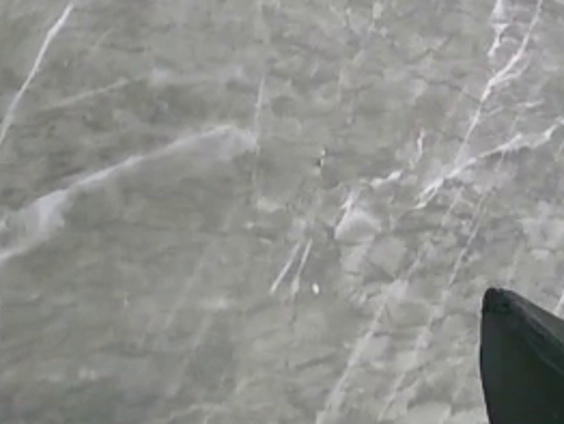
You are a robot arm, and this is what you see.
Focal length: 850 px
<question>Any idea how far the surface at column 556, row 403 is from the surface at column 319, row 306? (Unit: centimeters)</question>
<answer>25.4 cm</answer>
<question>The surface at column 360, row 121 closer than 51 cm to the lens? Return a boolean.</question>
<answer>true</answer>
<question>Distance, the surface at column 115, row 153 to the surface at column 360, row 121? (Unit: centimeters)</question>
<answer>11.7 cm</answer>
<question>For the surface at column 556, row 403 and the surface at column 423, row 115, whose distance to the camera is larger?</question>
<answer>the surface at column 423, row 115</answer>
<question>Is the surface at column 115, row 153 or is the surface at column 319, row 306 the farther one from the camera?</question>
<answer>the surface at column 319, row 306</answer>
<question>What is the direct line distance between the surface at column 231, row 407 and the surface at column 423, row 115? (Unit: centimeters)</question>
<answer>16.1 cm</answer>
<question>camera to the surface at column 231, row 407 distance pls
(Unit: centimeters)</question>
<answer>33.9 cm</answer>
